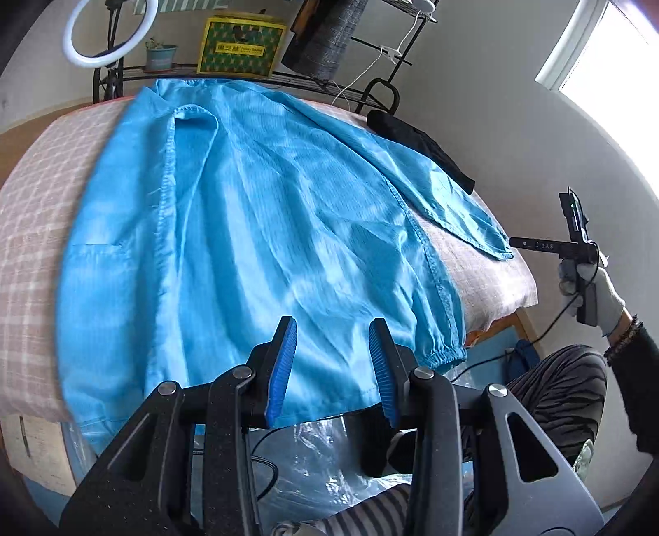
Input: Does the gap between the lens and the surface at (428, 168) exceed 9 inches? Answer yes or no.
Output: yes
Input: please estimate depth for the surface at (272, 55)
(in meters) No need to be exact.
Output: 0.77 meters
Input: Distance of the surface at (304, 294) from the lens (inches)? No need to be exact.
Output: 9 inches
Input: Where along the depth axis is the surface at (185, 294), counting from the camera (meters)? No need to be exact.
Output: 0.19 meters
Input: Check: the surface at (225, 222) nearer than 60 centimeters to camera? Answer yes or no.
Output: yes
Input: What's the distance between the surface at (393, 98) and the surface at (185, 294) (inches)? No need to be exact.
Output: 56 inches
